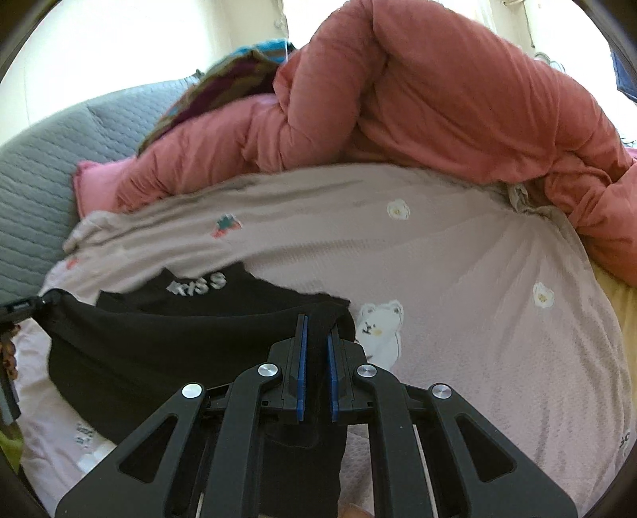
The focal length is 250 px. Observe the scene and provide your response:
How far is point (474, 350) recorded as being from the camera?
0.17 meters

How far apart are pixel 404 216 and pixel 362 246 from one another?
0.09 metres

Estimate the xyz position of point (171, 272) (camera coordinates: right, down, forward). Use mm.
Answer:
(-218, 15, 323)

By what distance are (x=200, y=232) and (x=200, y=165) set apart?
6.54 inches

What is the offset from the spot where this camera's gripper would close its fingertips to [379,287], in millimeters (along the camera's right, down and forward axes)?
(65, -10, 119)

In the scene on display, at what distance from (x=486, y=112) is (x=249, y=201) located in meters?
0.42

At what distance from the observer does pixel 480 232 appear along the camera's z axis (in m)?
0.27

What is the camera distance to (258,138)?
41.7cm

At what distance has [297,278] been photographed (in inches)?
10.95

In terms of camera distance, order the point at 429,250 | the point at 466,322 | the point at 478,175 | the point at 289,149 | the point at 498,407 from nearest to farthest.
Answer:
the point at 498,407
the point at 466,322
the point at 429,250
the point at 478,175
the point at 289,149

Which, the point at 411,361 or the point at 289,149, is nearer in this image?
the point at 411,361

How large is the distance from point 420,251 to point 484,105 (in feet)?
0.74

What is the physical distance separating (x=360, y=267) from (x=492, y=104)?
0.28 metres

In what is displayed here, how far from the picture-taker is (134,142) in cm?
82.2

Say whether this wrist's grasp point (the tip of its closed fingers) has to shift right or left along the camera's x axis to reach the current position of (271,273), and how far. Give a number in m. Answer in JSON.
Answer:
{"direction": "left", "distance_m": 0.054}

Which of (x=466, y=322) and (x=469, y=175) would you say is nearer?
(x=466, y=322)

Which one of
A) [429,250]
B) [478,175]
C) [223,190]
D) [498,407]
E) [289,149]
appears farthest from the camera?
[223,190]

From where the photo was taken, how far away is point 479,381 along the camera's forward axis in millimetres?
146

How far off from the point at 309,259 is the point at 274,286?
5.6 cm

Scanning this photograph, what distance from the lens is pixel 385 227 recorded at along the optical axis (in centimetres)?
31.7

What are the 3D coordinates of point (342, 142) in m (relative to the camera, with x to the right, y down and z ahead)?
(0.050, -0.227, 0.422)

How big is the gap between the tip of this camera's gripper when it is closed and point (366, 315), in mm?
111

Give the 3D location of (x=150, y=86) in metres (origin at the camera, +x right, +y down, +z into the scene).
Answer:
(-0.970, -1.029, 0.893)

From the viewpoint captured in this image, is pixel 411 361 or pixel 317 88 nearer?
pixel 411 361

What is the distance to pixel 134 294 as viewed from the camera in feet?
0.98

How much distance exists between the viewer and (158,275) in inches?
12.43

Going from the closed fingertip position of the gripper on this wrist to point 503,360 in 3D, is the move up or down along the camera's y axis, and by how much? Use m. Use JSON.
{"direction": "down", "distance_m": 0.047}
